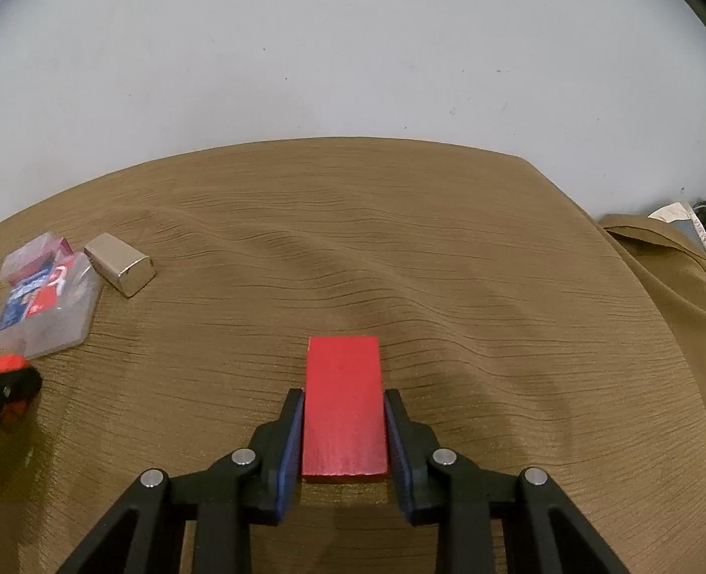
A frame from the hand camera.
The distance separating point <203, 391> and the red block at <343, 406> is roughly 7.4 centimetres.
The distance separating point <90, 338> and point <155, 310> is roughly 5.7 centimetres.
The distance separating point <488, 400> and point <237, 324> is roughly 13.7 centimetres.
